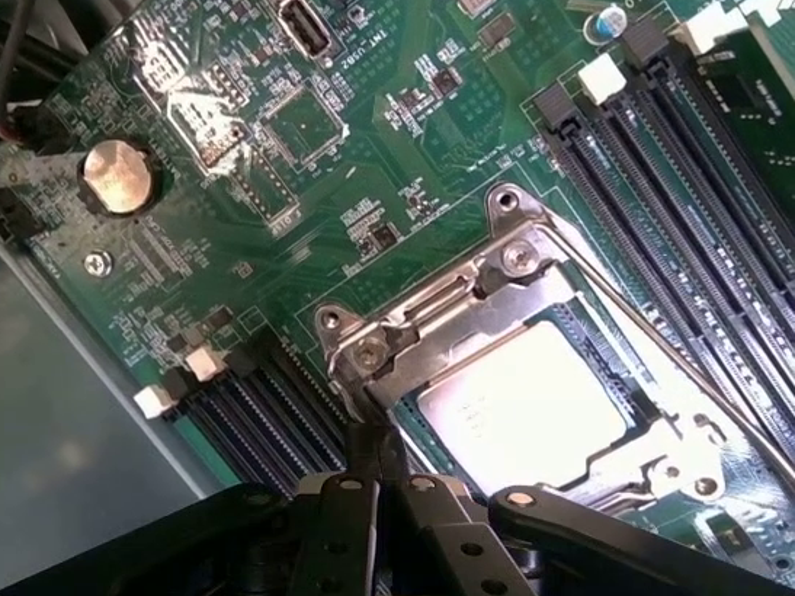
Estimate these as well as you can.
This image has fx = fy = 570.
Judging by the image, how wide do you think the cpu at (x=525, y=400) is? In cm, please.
It's about 4.2 centimeters across.

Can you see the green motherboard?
Yes

